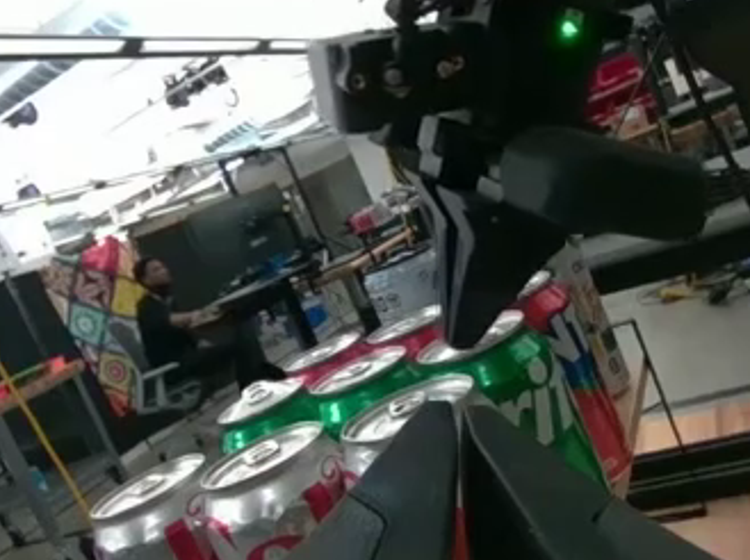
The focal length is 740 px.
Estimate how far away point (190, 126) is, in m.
4.971
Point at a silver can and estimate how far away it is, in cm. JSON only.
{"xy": [274, 483], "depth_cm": 27.7}
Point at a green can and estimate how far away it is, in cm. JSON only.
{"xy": [274, 404], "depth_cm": 38.7}
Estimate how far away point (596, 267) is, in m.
1.060
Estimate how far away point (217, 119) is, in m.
4.992
